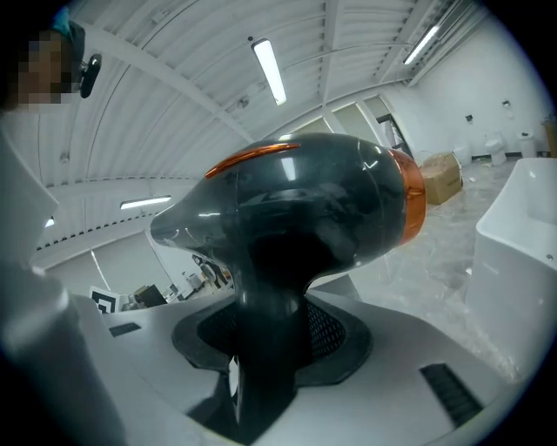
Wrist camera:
How far off is the spot at (177, 126) from whoever took this picture?
A: 29 centimetres B: 137 centimetres C: 63 centimetres
B
How far off is the spot at (373, 133) from whoever took this picture?
A: 1349 centimetres B: 240 centimetres C: 759 centimetres D: 427 centimetres
B
How far off is the spot at (238, 131) from whoever took this picture?
A: 63 centimetres B: 213 centimetres C: 116 centimetres
B
How far off is the spot at (164, 151) from whoever took this picture?
A: 77 centimetres B: 160 centimetres C: 36 centimetres
B
How far off is the spot at (206, 129) from whoever took this picture?
A: 178 centimetres B: 97 centimetres
A
How far off is the spot at (332, 162) from whoever took this picture?
A: 6 centimetres B: 11 centimetres
A
What depth would a depth sensor at the camera report for the spot at (198, 173)?
A: 300 centimetres B: 551 centimetres
A
Measure the straight-line distance from the spot at (332, 162) to the spot at (198, 173).
A: 540 centimetres B: 380 centimetres
B
